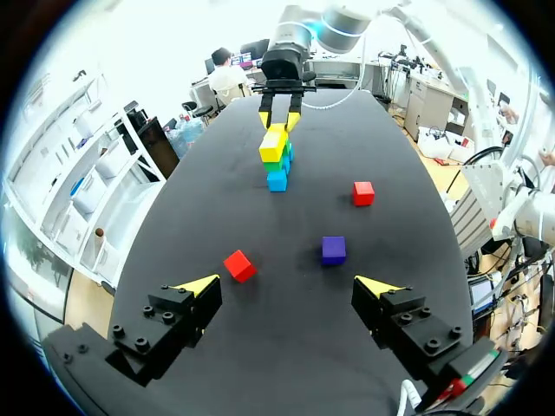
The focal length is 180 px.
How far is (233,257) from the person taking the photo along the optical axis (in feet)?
0.80

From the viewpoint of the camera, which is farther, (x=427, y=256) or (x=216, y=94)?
(x=216, y=94)

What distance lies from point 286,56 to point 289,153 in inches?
8.12

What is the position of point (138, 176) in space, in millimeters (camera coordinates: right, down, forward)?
(-1668, -403, 1535)

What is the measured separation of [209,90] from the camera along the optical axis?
2.26m

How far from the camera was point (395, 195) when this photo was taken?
305mm

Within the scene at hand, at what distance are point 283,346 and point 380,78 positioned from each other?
3273 mm

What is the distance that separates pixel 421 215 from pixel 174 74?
311.1 cm

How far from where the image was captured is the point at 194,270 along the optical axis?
267mm

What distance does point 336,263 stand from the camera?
0.24 meters

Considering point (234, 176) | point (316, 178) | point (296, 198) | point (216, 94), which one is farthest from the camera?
point (216, 94)

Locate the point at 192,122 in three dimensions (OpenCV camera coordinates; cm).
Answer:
(-108.9, -104.7, 175.2)

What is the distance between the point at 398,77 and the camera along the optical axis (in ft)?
5.59

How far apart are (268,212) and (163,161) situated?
6.053 ft

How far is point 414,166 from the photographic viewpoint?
1.133 ft

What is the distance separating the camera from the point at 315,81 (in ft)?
7.29

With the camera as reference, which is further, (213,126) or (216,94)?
(216,94)

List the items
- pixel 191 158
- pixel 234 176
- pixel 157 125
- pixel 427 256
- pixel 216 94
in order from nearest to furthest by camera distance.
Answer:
pixel 427 256
pixel 234 176
pixel 191 158
pixel 157 125
pixel 216 94

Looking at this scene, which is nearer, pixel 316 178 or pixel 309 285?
pixel 309 285

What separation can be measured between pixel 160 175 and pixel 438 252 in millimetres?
1998

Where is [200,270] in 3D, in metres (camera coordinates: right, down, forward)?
(-0.140, 0.097, 0.266)

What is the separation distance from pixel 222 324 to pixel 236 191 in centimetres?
25.2

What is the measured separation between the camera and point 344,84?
2317mm
